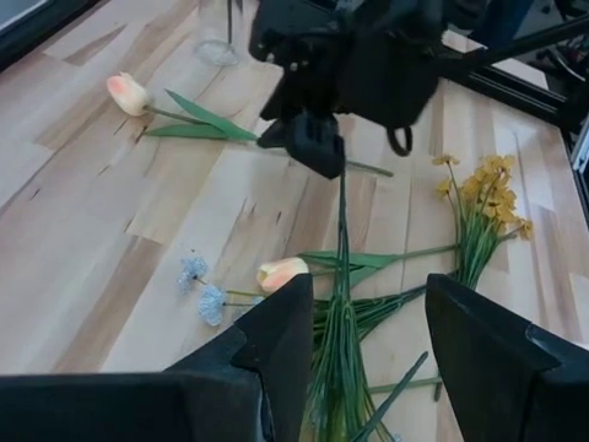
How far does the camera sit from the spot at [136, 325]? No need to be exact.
12 inches
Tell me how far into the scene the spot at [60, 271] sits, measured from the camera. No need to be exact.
13 inches
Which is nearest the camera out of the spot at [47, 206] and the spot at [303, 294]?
The spot at [303, 294]
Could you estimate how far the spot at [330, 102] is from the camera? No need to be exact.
13 inches
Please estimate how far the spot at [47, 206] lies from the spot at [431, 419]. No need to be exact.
15 inches
